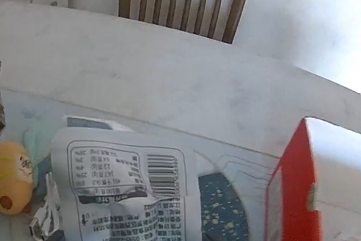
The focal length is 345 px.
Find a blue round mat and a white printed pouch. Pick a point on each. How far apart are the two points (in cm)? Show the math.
Blue round mat: at (221, 207), depth ≈ 36.0 cm
White printed pouch: at (132, 211), depth ≈ 13.8 cm
Offset across the image ≈ 9.6 cm
Depth offset = 36.0 - 13.8 = 22.2 cm
Distance = √(offset across the image² + depth offset²) = √(9.6² + 22.2²) = 24.2 cm
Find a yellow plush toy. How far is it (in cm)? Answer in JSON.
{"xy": [9, 174], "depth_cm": 30.3}
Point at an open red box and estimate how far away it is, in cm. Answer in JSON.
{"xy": [296, 202], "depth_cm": 27.4}
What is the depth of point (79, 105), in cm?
45.5
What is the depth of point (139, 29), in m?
0.629
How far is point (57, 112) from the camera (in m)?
0.440
